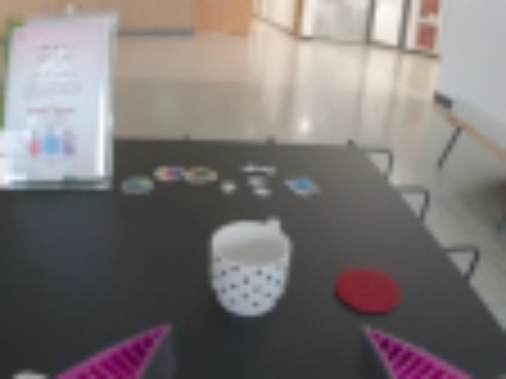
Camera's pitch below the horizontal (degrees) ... 26
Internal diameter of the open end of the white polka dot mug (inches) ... 3
